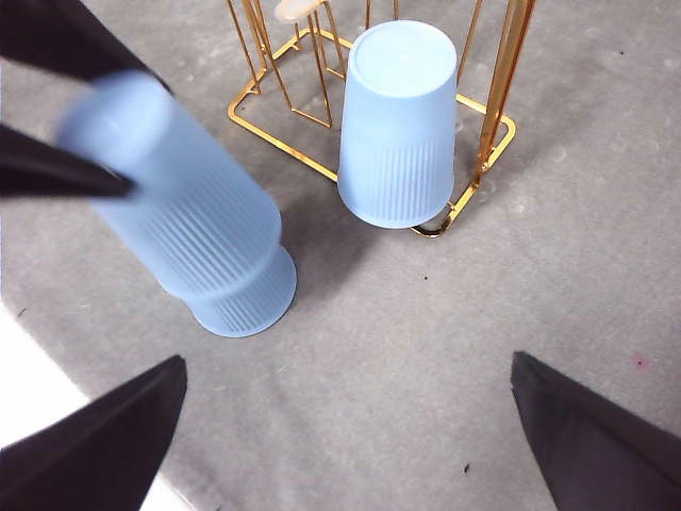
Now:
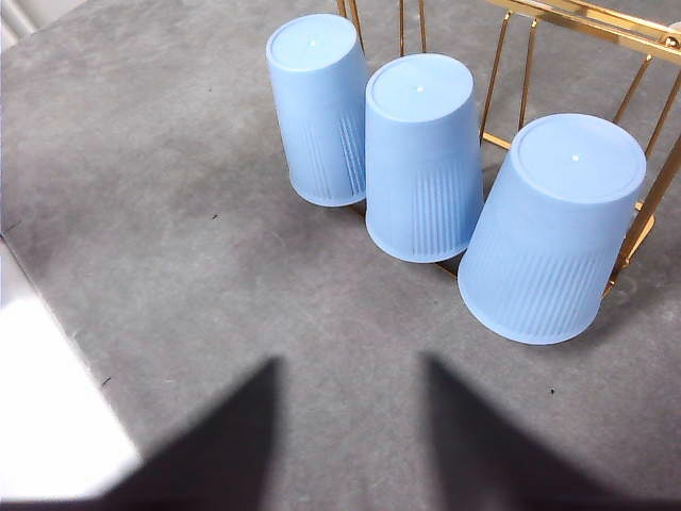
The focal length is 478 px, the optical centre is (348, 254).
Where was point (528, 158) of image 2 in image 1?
[366, 63]
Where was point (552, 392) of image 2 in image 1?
[426, 278]
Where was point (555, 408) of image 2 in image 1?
[428, 290]
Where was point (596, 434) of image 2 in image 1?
[459, 308]
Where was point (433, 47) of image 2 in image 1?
out of view
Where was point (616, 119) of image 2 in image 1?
[473, 37]
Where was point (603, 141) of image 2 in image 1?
[427, 46]
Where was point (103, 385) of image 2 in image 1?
[18, 316]
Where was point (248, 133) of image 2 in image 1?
hidden
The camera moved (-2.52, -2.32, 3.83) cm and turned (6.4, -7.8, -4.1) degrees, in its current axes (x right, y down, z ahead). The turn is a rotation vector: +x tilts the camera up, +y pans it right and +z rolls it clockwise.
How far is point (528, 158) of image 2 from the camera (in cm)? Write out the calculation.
Match in image 1: (366, 63)
Lens distortion: small
Without the rotation = (366, 63) rotated by (-6.4, 7.8, 4.1) degrees = (442, 124)
Parallax in x = 442 − 528 = -86 px
Pixels from centre = 442 − 348 = 94 px
Depth = (focal length × move right − pixels from centre × move ahead) ÷ parallax = (478 × (-2.52) − 94 × 3.83) ÷ (-86) = (-1204.56 − 360.02) ÷ (-86) = -1564.58 ÷ (-86) = 18.2 cm
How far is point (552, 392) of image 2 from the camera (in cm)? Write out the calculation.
Match in image 1: (426, 278)
Lens distortion: small
Without the rotation = (426, 278) rotated by (-6.4, 7.8, 4.1) degrees = (492, 342)
Parallax in x = 492 − 552 = -60 px
Pixels from centre = 492 − 348 = 144 px
Depth = (focal length × move right − pixels from centre × move ahead) ÷ parallax = (478 × (-2.52) − 144 × 3.83) ÷ (-60) = (-1204.56 − 551.52) ÷ (-60) = -1756.08 ÷ (-60) = 29.3 cm
